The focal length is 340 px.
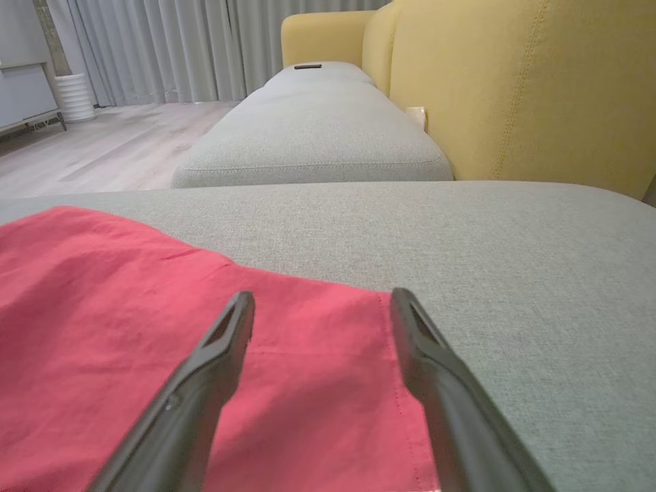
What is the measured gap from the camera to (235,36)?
133.00 inches

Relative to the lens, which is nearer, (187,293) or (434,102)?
(187,293)

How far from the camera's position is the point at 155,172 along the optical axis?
1686mm

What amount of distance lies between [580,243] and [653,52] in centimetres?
41.1

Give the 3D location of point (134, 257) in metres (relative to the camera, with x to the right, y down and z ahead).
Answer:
(-0.113, 0.007, 0.191)

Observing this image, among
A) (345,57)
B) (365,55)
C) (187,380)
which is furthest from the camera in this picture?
(345,57)

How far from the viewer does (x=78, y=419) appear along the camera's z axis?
14.0 cm

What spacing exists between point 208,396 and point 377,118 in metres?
0.848

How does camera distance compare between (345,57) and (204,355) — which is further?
(345,57)

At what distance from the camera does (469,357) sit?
0.613 ft

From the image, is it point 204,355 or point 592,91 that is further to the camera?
point 592,91

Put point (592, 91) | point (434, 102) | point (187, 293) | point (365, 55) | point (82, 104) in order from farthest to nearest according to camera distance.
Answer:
point (82, 104) → point (365, 55) → point (434, 102) → point (592, 91) → point (187, 293)

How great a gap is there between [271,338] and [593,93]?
0.608 metres

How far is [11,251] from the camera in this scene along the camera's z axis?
8.22 inches

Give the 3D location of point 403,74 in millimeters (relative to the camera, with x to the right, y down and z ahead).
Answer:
(270, -614, 1263)

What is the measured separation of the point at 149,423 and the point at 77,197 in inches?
18.44

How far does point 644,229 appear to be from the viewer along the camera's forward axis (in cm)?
32.5

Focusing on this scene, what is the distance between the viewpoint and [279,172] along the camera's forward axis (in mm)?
636

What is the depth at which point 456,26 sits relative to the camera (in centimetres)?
73.4

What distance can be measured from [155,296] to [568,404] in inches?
8.65

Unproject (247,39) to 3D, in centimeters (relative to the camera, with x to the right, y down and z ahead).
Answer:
(-78.8, -202.0, 340.2)

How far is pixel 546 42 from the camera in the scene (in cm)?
49.3

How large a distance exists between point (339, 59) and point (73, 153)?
196.1 cm
